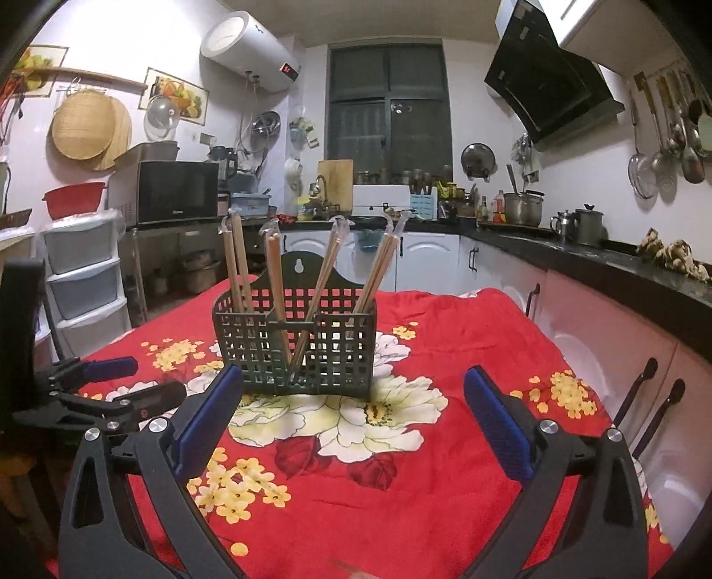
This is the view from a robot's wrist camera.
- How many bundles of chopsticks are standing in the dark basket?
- There are four bundles of chopsticks in the basket.
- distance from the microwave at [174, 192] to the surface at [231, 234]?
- ~91 centimeters
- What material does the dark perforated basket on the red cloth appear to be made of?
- Plastic
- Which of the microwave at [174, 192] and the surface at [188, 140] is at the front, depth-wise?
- It looks like the microwave at [174, 192] is nearer.
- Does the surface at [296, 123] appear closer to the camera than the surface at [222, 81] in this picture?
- no
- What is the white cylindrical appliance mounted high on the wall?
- It is a water heater.
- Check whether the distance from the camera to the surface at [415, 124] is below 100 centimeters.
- no
